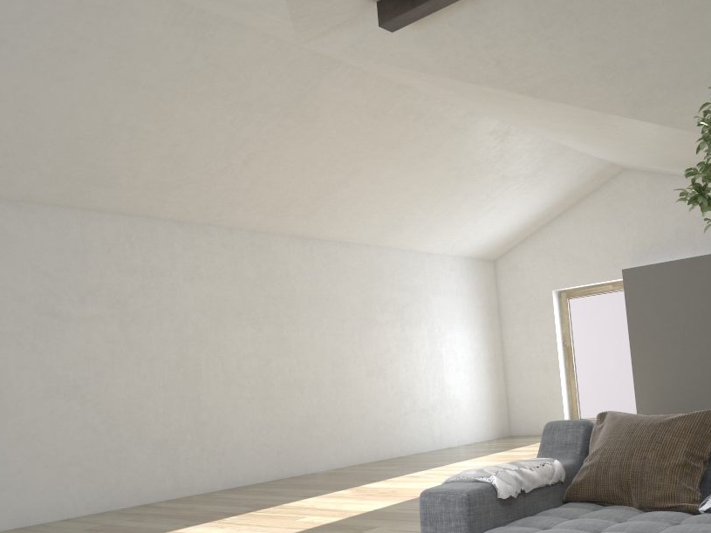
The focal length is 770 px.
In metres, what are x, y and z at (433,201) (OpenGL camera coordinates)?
(0.97, 0.81, -9.65)

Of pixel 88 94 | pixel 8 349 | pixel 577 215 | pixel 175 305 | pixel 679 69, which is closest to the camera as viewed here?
pixel 679 69

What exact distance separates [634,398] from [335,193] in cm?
529

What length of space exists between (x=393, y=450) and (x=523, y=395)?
9.19ft

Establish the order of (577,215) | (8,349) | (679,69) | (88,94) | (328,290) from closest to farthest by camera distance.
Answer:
(679,69), (88,94), (8,349), (328,290), (577,215)

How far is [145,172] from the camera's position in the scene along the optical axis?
23.9 ft

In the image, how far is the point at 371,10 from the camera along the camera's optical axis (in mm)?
5933

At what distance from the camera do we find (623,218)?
10.7 metres

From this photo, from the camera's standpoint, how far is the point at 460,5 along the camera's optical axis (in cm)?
569

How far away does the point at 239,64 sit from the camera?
643 cm

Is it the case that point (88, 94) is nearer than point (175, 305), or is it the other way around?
point (88, 94)

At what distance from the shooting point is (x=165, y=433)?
300 inches

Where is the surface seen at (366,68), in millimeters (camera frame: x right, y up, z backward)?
(108, 1696, -6854)

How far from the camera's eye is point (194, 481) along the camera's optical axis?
7.73 meters

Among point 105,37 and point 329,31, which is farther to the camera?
point 329,31

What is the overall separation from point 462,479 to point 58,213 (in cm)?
575

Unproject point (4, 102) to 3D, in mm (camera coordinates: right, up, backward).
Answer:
(-2535, 1177, -6007)

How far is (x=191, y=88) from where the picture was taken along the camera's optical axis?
6.50 meters

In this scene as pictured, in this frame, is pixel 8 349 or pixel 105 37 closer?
pixel 105 37

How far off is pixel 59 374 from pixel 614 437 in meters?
5.61

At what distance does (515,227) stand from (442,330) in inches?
73.5

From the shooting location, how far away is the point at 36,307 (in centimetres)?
698

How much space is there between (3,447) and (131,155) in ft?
8.74
